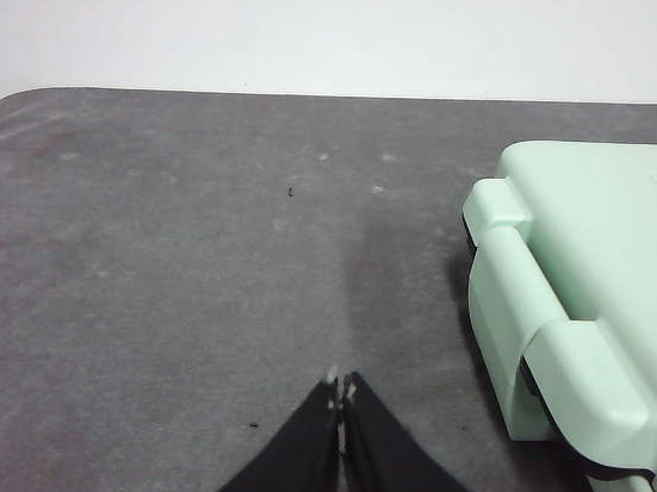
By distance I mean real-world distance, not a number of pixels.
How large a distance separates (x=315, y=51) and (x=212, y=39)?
12.2 centimetres

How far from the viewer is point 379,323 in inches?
12.54

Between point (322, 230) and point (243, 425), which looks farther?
point (322, 230)

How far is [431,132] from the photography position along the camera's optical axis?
1.931ft

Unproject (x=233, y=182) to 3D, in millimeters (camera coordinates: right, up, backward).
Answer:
(-82, 54, -470)

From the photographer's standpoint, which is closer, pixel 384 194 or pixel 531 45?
pixel 384 194

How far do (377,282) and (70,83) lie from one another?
526 mm

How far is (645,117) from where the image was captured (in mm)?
652

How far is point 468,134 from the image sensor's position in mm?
588

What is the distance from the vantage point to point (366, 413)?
0.097 metres

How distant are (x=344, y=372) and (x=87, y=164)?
33.5cm

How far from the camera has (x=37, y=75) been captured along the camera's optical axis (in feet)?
2.211

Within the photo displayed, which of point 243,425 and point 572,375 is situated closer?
point 572,375

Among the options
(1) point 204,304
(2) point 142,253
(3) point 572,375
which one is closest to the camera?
(3) point 572,375

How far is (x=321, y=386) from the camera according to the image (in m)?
0.113

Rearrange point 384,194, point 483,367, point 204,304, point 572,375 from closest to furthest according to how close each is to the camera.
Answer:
point 572,375
point 483,367
point 204,304
point 384,194

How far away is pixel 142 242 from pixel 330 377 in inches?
7.29

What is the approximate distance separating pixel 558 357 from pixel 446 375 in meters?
0.099

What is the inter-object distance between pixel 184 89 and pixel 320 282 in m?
0.437

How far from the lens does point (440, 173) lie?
501 mm

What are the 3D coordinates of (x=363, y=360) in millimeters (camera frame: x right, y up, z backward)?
(19, -62, -292)

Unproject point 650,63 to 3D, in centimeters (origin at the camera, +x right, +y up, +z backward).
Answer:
(40.5, 23.0, -68.1)

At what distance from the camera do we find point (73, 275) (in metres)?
0.350
